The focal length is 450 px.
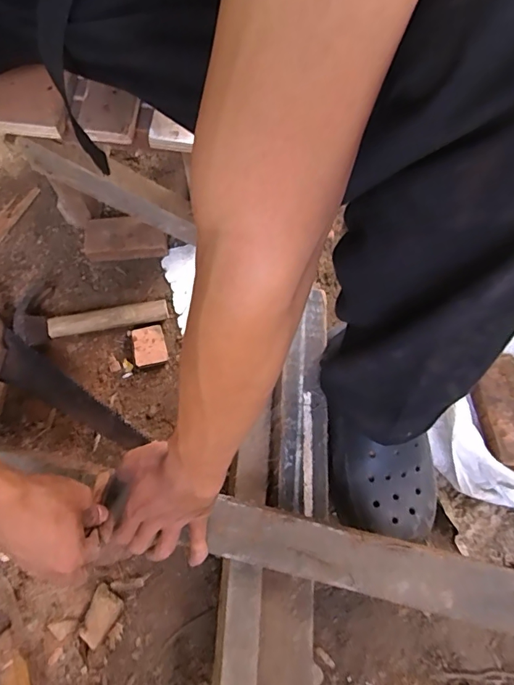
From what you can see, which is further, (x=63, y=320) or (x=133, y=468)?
(x=63, y=320)

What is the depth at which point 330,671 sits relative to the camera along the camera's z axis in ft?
1.778

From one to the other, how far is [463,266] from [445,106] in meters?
0.099

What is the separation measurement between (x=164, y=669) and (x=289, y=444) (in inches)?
11.84

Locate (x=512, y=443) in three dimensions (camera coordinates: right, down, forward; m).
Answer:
(0.296, 0.117, 0.563)

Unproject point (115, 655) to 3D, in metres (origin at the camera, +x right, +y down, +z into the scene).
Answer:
(-0.170, 0.371, 0.546)

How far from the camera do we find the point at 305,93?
170 millimetres

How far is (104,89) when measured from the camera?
0.440 m

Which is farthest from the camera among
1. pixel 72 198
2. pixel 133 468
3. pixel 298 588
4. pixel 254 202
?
pixel 72 198

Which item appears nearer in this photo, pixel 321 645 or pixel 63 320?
pixel 321 645

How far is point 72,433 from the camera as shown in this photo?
1.990 feet

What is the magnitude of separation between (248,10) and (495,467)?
0.555m

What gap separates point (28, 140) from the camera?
471 millimetres

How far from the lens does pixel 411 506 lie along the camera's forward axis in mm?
523

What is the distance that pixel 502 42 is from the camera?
0.149m

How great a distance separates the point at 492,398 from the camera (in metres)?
0.583

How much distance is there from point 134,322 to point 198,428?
0.365m

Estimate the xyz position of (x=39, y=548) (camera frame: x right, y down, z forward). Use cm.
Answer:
(-17.1, 16.0, 34.8)

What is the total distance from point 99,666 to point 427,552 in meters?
0.406

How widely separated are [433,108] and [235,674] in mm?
515

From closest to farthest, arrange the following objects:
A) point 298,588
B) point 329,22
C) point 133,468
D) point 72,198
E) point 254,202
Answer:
1. point 329,22
2. point 254,202
3. point 133,468
4. point 298,588
5. point 72,198

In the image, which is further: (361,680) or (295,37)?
(361,680)

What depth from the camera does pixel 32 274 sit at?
2.164 ft
